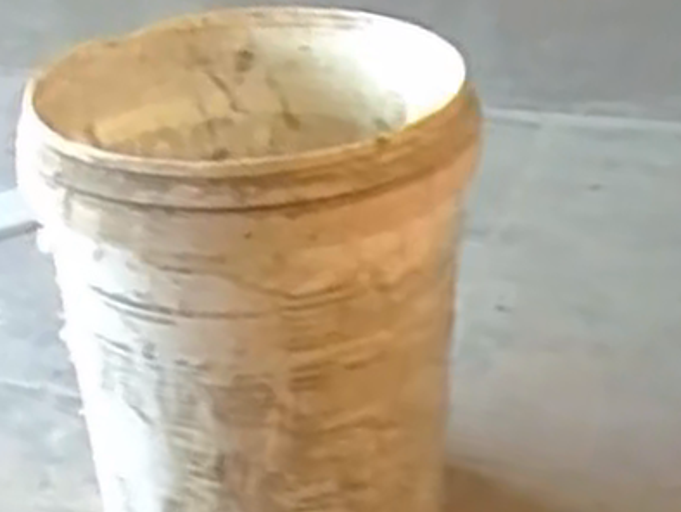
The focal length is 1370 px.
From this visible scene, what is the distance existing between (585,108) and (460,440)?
0.74m

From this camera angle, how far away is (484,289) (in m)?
1.44

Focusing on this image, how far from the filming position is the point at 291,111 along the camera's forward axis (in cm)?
113.3

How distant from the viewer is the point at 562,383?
1.28 m

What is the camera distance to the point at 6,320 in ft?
4.73

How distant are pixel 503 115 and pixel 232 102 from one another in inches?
31.52

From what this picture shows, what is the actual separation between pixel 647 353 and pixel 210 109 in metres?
0.47

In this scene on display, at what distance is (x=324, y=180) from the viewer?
83.8 centimetres

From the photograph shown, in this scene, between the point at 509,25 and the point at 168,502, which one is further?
the point at 509,25

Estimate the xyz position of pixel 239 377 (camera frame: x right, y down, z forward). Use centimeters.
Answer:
(-6.7, 8.1, 90.2)

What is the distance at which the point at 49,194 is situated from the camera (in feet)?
2.92

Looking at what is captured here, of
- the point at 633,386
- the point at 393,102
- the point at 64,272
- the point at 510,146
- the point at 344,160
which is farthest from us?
the point at 510,146

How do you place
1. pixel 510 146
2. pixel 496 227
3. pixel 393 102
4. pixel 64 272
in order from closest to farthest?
pixel 64 272 < pixel 393 102 < pixel 496 227 < pixel 510 146

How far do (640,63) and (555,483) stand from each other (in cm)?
77.5

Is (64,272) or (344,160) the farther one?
(64,272)

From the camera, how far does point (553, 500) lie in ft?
3.86

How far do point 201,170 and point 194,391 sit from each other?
0.16 metres

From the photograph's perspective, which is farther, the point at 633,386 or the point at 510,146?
the point at 510,146

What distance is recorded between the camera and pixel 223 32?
1.10 meters

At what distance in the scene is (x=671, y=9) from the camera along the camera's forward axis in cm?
174.9

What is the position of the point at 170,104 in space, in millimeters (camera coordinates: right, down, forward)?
(-140, -125, 1120)

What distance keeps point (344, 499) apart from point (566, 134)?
0.99 meters

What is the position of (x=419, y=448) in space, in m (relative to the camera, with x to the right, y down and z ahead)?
(0.057, 0.141, 1.007)
